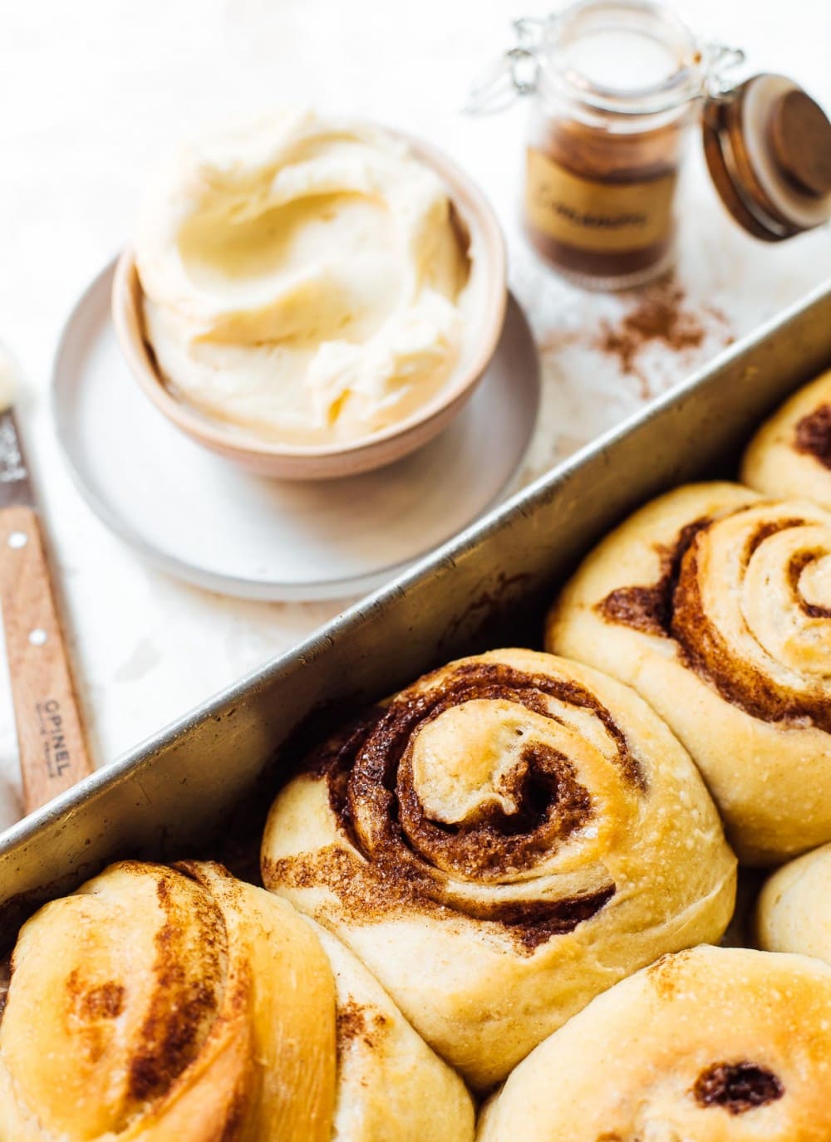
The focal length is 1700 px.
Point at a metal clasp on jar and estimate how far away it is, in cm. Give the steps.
Position in the image: (508, 71)
Edges: (479, 115), (548, 17)
Apparent span = √((548 − 479)² + (115 − 17)²) = 120 px
Actual span ≈ 3.7 cm
Distance from the camera = focal length × actual span ÷ apparent span = 1700 × 3.7 ÷ 120 = 52.4 cm
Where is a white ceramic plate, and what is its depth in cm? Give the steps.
Position in the image: (268, 512)
Edges: (70, 463), (505, 491)
Apparent span = √((505 − 70)² + (491 − 463)²) = 436 px
Actual span ≈ 13.1 cm
Distance from the camera = focal length × actual span ÷ apparent span = 1700 × 13.1 ÷ 436 = 51.1 cm
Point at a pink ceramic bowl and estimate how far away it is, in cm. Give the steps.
Position in the image: (369, 444)
Edges: (174, 423), (507, 294)
Apparent span = √((507 − 174)² + (423 − 294)²) = 357 px
Actual span ≈ 10.2 cm
Distance from the camera = focal length × actual span ÷ apparent span = 1700 × 10.2 ÷ 357 = 48.6 cm
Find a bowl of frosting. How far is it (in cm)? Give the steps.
Position in the image: (312, 292)
Edges: (113, 306), (504, 282)
Apparent span = √((504 − 113)² + (306 − 282)²) = 392 px
Actual span ≈ 11.2 cm
Distance from the camera = focal length × actual span ÷ apparent span = 1700 × 11.2 ÷ 392 = 48.6 cm
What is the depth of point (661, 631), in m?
0.432
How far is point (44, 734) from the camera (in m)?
0.476
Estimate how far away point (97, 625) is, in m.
0.501
